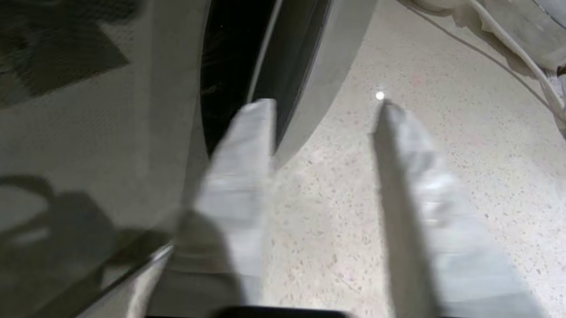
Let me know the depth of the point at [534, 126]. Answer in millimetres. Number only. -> 451
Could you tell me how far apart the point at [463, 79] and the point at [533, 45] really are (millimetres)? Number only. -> 103
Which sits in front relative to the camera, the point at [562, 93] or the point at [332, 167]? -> point at [332, 167]
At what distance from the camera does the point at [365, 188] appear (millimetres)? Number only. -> 337
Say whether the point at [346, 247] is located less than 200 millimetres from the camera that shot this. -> no
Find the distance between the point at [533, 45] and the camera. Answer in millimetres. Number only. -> 478
